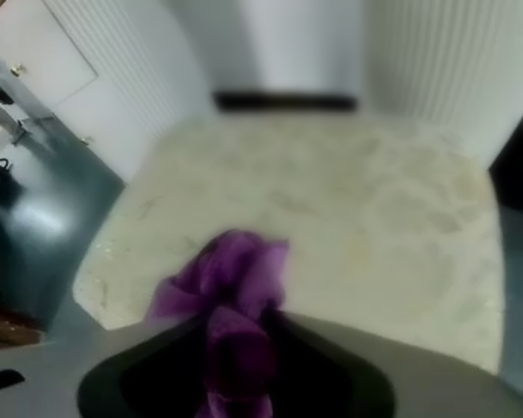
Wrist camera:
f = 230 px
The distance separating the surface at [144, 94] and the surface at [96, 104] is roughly 107 millimeters.
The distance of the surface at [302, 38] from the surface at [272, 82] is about 211 millimeters.
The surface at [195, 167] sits 199 millimeters from the camera.
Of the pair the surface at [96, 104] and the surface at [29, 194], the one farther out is the surface at [29, 194].
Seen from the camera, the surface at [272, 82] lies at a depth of 780 millimeters.
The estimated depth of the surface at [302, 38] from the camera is 594 millimeters.
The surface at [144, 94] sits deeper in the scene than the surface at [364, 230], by 275 millimeters.
